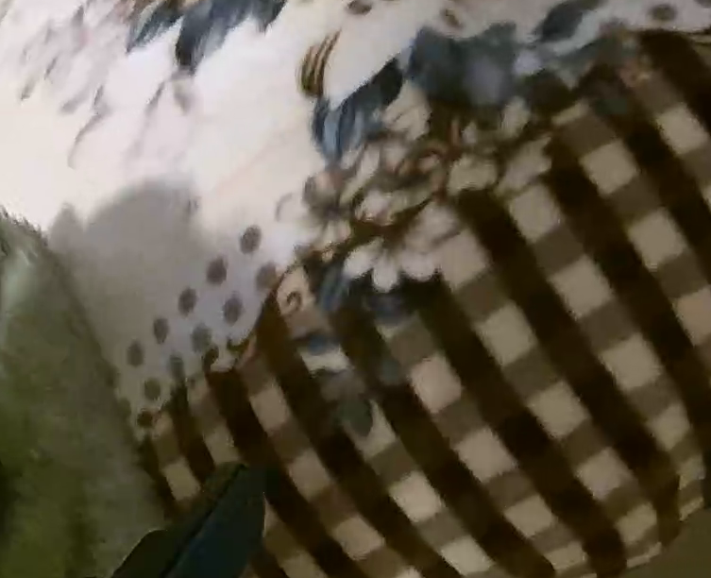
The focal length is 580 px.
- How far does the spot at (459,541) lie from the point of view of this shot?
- Approx. 6.8 inches
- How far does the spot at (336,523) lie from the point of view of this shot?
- Approx. 7.1 inches
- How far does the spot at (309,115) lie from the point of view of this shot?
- Approx. 7.9 inches
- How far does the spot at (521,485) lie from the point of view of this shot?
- Approx. 6.6 inches
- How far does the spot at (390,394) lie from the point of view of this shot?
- Approx. 7.0 inches
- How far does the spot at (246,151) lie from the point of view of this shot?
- Approx. 8.2 inches
